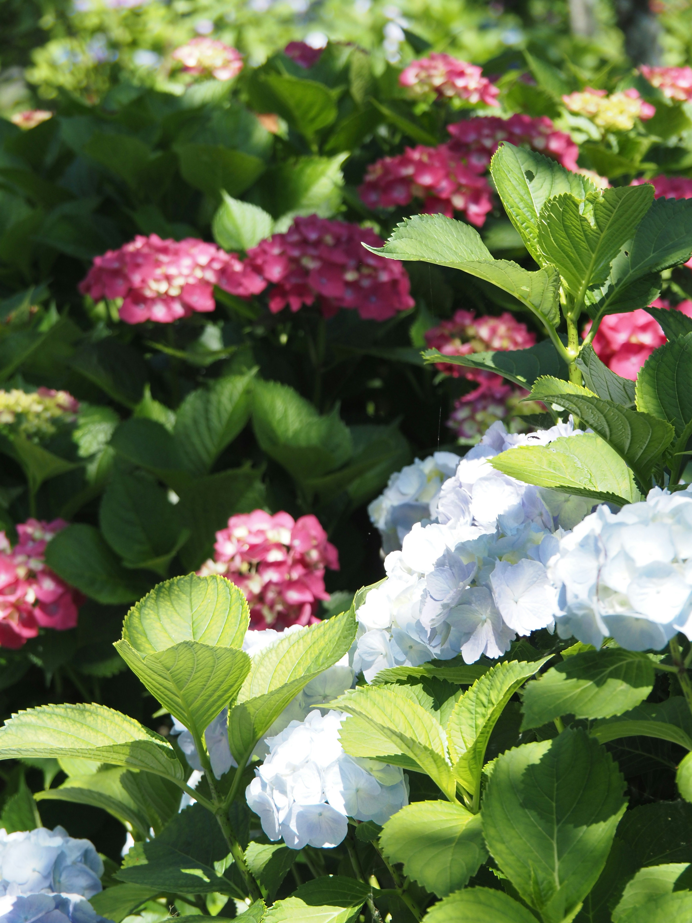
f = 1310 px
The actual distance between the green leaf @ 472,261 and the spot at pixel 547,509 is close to 0.157 m.
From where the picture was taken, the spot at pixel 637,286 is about 0.854 m away.
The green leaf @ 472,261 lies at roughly 0.782 m from the camera.
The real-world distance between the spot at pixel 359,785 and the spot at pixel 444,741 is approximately 0.056 m.
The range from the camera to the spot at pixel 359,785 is 0.747 m.
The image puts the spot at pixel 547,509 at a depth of 0.798 m.
